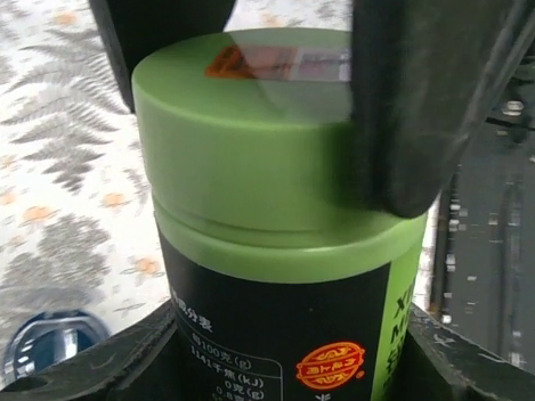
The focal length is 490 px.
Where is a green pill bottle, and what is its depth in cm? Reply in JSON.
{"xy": [292, 263], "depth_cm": 7.1}
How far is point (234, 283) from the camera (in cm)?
7.5
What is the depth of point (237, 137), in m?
0.061
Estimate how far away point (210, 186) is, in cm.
6.6
